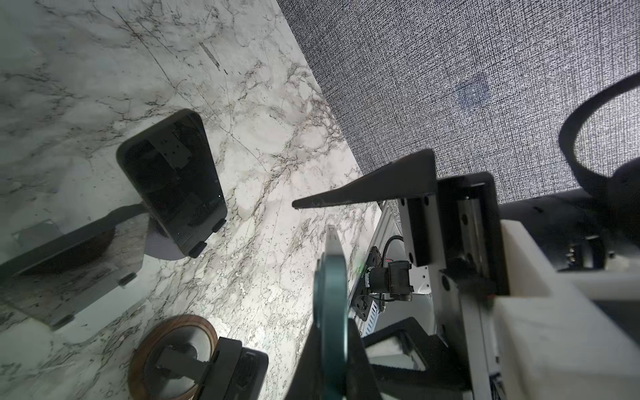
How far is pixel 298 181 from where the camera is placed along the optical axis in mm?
501

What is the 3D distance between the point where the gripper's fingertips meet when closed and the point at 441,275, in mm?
74

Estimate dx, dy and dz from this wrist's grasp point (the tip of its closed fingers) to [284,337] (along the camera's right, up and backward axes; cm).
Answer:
(-7.9, -16.9, -30.5)

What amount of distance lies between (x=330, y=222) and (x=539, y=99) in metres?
0.551

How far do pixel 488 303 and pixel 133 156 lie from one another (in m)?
0.234

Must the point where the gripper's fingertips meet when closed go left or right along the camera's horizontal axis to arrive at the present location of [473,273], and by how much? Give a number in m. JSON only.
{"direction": "right", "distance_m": 0.075}

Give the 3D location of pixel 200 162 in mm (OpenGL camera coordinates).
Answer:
(-125, 39, -216)

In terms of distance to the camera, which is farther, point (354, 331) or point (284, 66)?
point (284, 66)

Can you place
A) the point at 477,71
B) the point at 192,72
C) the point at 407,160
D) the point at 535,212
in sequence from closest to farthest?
the point at 407,160
the point at 535,212
the point at 192,72
the point at 477,71

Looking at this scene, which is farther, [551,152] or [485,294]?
[551,152]

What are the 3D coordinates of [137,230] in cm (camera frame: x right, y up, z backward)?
(-14.0, -1.7, -16.3)

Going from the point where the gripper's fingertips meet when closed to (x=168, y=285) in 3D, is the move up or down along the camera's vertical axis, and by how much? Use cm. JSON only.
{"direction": "down", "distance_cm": 4.5}

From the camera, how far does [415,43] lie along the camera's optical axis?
21.79 inches

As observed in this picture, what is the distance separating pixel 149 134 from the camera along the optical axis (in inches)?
6.37

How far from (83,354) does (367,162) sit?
0.741m

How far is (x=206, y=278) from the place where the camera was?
0.320 metres

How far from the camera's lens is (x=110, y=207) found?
10.14 inches

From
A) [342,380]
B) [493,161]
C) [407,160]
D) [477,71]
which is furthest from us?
[493,161]

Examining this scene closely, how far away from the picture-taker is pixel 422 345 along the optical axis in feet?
0.478

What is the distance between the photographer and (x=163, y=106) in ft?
1.049

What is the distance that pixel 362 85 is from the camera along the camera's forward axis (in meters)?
0.659

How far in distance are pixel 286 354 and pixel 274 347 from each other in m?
0.030

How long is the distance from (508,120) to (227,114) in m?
0.650

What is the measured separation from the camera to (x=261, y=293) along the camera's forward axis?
1.249ft

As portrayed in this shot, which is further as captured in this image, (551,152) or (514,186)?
(514,186)

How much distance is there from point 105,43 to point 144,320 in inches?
12.80

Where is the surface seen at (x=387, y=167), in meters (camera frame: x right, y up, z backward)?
(0.030, 0.018, -0.113)
